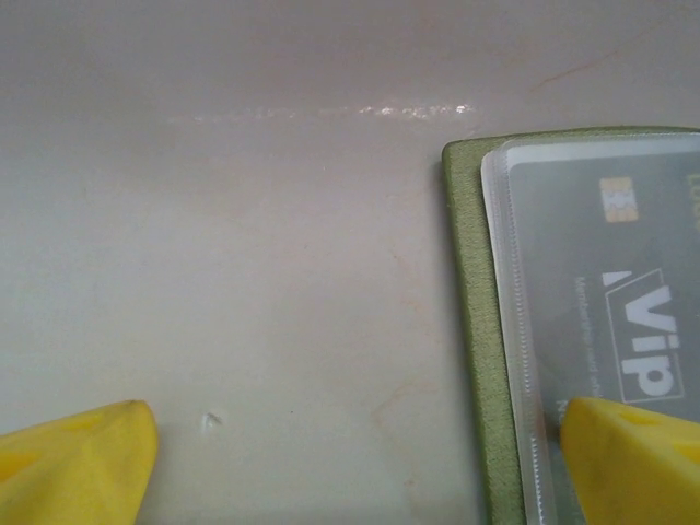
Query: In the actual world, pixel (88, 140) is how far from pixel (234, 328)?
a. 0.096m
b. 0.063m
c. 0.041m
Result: b.
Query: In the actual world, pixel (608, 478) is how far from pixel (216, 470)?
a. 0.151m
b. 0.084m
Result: b.
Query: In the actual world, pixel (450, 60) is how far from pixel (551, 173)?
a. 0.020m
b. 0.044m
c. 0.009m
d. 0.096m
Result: b.
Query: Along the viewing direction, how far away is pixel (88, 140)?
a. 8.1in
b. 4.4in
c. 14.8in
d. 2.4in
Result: b.
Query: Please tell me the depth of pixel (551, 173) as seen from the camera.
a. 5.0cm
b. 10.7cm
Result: b.
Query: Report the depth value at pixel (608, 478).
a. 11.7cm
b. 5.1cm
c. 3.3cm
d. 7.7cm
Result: d.
